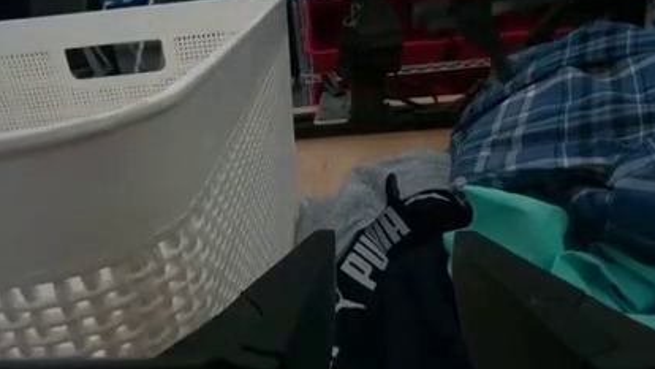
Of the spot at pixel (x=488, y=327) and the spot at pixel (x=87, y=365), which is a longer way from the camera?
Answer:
That would be the spot at pixel (x=488, y=327).
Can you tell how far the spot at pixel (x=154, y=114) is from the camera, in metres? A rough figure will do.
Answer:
Depth: 0.10m.
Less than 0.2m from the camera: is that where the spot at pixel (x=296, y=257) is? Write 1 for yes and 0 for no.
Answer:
1
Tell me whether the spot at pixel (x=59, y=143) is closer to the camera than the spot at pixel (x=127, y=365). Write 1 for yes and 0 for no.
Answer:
0
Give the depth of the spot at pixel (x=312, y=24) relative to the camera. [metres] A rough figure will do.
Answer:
Looks like 2.04m.
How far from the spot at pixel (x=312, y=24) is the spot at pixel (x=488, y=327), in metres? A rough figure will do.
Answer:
About 2.07m.
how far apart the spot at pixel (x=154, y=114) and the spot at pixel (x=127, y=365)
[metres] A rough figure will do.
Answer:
Just about 0.07m.
